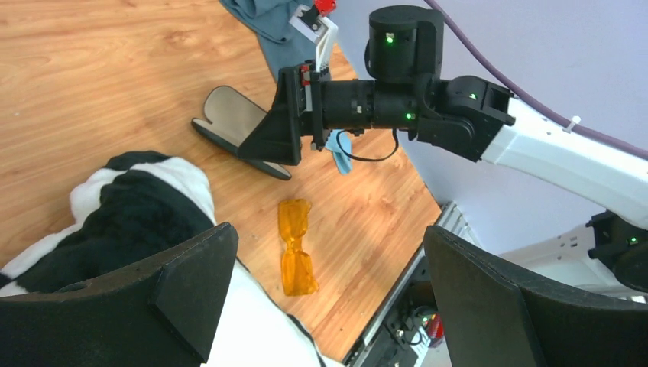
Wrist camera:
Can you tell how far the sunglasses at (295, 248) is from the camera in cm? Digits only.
50.4
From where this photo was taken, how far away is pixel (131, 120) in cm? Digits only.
42.2
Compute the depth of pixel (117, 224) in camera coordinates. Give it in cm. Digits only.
26.3
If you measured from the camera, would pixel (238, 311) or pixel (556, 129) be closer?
pixel (238, 311)
